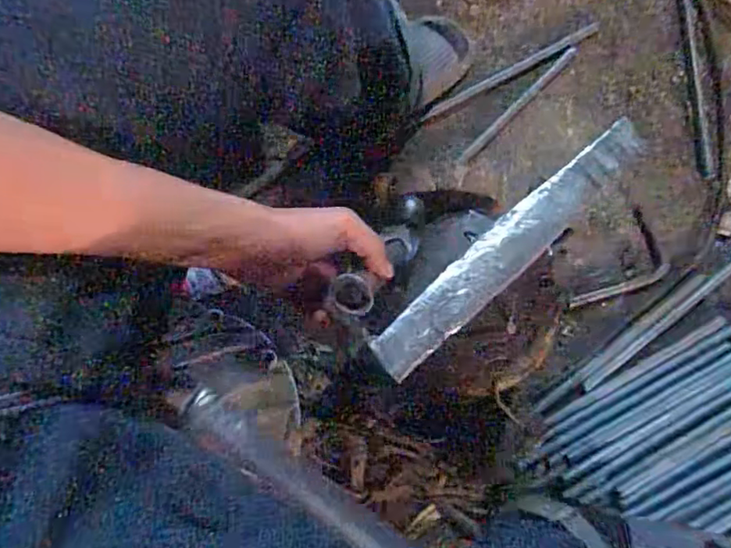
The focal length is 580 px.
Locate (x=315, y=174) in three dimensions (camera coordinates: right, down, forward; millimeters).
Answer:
(-49, -97, 566)

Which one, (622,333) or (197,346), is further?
(622,333)

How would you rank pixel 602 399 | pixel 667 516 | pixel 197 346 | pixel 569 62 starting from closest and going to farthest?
pixel 197 346
pixel 667 516
pixel 602 399
pixel 569 62

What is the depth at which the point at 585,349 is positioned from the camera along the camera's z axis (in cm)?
78.9

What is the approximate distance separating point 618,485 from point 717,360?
22.5cm

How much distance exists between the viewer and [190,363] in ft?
1.292

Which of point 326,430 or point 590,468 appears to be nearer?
point 326,430

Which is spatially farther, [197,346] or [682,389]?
[682,389]

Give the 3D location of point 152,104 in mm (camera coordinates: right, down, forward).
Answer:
(-150, -120, 418)

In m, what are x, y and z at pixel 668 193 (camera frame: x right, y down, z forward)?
(0.438, -0.117, 0.819)

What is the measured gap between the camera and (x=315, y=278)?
1.447 ft

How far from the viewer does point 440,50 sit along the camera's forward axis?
84.5cm

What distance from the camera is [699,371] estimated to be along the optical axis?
0.767 meters

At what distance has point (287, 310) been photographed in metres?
0.430

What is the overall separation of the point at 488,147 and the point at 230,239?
54.6cm

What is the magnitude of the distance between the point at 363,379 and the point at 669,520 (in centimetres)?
50.1

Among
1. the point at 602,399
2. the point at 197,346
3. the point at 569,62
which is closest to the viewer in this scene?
the point at 197,346

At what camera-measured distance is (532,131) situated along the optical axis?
85.3cm

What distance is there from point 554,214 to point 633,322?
384mm

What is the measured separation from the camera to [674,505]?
0.703 meters

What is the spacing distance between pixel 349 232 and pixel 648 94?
2.182ft

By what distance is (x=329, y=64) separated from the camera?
1.678 feet

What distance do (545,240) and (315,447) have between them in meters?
0.254
